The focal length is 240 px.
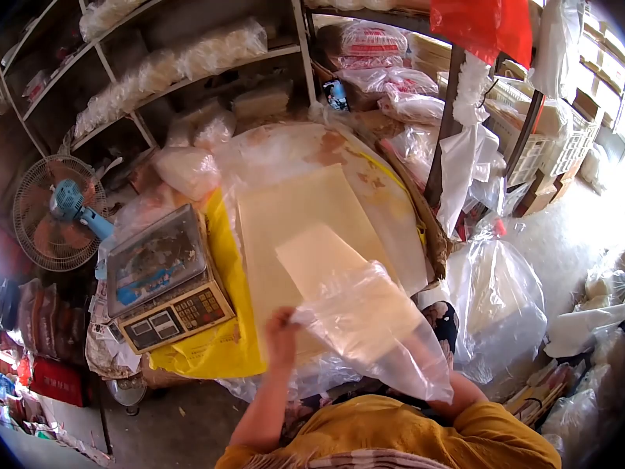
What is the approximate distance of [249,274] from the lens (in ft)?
1.873

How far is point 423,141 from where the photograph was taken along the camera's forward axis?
662mm

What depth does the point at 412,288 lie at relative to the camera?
0.499 meters

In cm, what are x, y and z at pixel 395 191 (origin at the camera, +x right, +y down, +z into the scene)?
(23.9, -12.3, 65.8)

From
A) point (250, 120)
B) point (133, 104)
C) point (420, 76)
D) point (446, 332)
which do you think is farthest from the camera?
point (250, 120)

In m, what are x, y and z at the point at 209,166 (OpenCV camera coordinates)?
(-0.323, -0.214, 0.686)

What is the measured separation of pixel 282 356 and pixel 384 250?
32.0cm

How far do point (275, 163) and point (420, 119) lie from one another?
20.13 inches

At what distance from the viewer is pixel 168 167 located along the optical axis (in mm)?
659

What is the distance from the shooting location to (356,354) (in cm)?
29.5

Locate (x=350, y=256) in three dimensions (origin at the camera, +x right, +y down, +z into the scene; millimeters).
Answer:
(61, 35, 384)

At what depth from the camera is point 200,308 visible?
48.5 centimetres

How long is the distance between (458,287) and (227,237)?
0.752 m

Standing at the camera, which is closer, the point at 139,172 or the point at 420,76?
the point at 139,172

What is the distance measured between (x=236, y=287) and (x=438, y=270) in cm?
51.1

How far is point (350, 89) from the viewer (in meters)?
0.866

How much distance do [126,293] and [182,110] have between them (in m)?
1.119

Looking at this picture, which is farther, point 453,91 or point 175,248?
point 175,248

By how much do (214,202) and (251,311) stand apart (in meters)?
0.369

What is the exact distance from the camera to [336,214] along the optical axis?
609mm

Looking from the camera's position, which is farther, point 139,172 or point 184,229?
point 139,172

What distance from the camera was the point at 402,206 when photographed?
62.6cm

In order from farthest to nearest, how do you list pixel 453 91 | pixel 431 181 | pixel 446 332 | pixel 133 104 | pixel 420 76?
pixel 420 76
pixel 133 104
pixel 431 181
pixel 446 332
pixel 453 91
